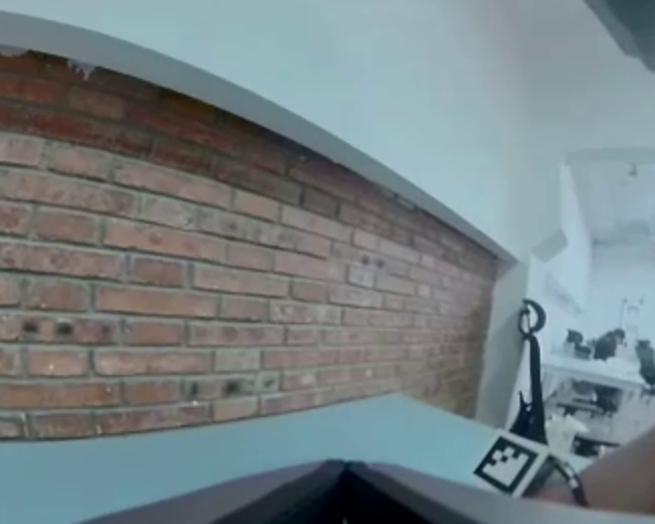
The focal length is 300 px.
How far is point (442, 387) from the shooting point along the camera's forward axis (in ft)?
4.092

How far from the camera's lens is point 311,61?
600 mm

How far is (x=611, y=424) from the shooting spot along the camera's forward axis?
2.371 metres

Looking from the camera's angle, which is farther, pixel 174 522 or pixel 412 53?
pixel 412 53

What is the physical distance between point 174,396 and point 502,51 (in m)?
2.109

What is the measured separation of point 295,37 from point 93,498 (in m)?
0.870

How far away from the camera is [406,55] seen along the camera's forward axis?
81.4 cm

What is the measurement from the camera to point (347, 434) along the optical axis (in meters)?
0.636

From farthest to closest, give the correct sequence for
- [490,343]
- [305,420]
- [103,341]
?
[490,343] → [305,420] → [103,341]

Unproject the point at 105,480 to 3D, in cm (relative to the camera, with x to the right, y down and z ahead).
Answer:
(-34.9, 31.8, 33.6)

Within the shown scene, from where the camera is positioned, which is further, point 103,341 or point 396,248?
point 396,248

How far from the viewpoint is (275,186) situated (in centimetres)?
70.7

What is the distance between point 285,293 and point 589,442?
1.327m

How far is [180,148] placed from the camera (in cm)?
56.9

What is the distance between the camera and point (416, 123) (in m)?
0.840

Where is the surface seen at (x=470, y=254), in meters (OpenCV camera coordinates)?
(0.684, -0.049, 1.396)

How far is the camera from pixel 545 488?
0.192 metres

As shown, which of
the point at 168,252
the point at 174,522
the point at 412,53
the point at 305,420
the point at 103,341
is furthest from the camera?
the point at 412,53

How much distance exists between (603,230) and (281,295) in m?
6.055

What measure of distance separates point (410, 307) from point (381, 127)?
609 millimetres

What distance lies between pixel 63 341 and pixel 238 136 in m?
0.525

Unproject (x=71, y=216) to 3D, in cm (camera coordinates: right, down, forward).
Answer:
(-43.3, -9.3, 44.4)

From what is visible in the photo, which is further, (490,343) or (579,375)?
(579,375)
